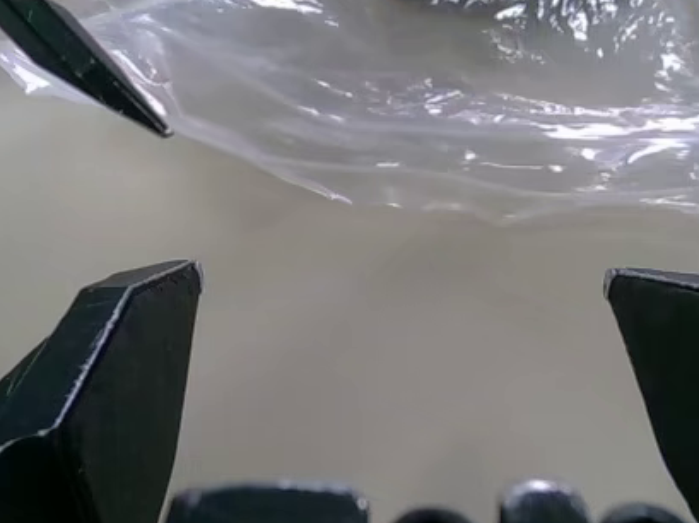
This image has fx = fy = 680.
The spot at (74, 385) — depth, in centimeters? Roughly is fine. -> It's about 6 cm away.
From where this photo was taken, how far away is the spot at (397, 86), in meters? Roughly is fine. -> 0.23 m from the camera.
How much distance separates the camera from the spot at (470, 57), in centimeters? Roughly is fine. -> Close to 23 cm.
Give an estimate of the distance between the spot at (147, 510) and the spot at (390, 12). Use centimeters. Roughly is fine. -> I get 21 cm.
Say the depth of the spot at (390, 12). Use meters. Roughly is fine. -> It's about 0.24 m away.
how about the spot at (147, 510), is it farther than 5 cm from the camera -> yes
